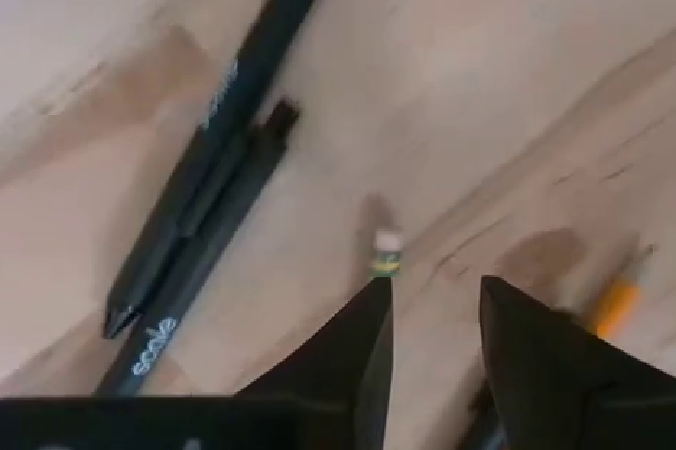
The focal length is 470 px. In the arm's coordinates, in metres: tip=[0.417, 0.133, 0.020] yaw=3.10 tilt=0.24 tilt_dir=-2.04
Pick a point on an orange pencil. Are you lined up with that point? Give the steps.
Orange pencil: at (617, 300)
Where the gripper would land: (425, 267)
Offset right in the picture ≈ 0.055 m
Offset up in the picture ≈ -0.011 m
Picture right, in the arm's axes = (cos(yaw), sin(yaw)) = (cos(3.10), sin(3.10)) = (-0.999, 0.042)
Picture up, in the arm's axes = (-sin(yaw), cos(yaw)) = (-0.042, -0.999)
Move = offset right × picture right + offset up × picture up = 0.055 × (-0.999, 0.042) + (-0.011) × (-0.042, -0.999) = (-0.054, 0.013) m
Goal = tip + move = (0.417, 0.133) + (-0.054, 0.013) = (0.363, 0.146) m
Distance to move = √((-0.054)² + 0.013²) = 0.056 m
Lined up (within 0.02 m)? 0.056 ≥ 0.02, so no
